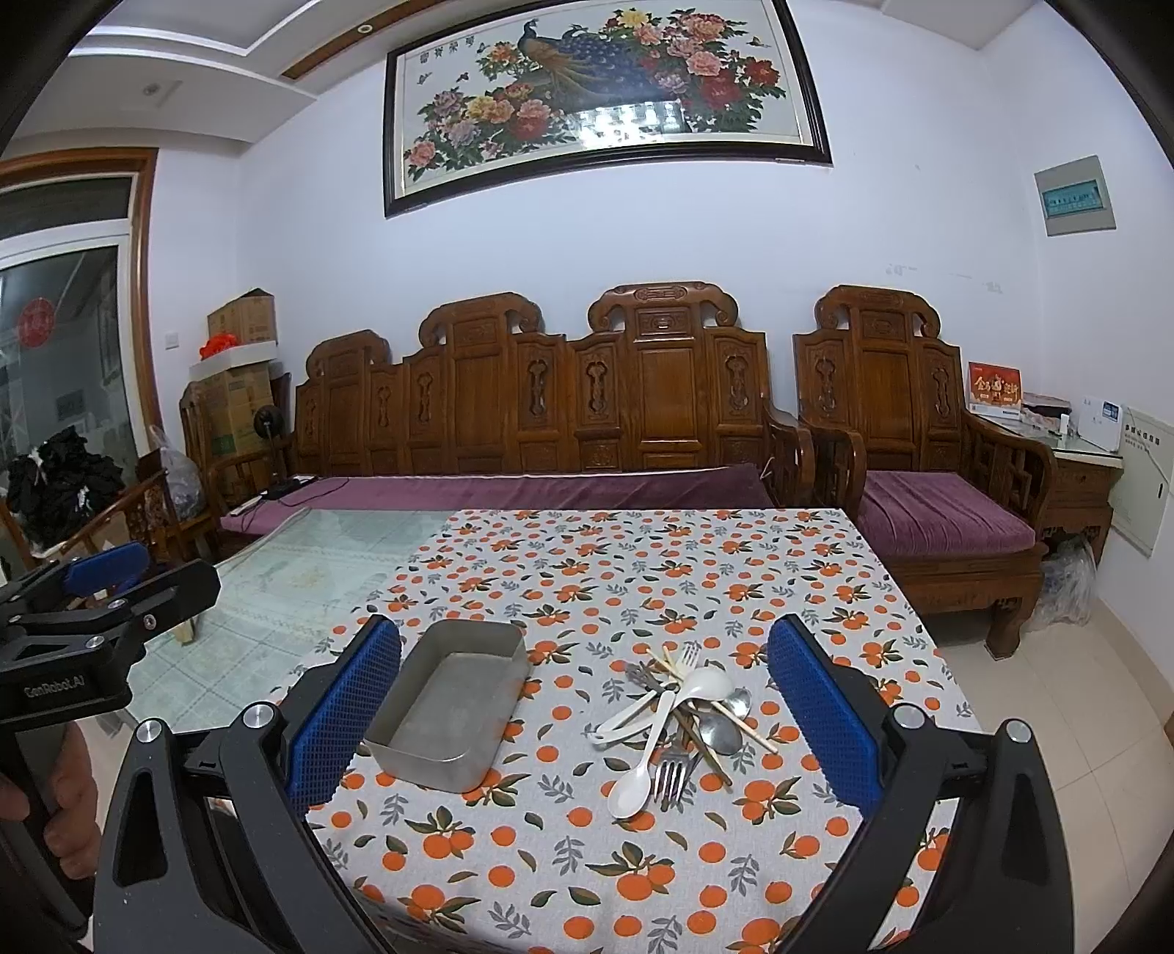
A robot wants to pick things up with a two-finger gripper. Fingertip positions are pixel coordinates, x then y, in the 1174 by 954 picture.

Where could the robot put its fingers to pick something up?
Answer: [[474, 728], [506, 761]]

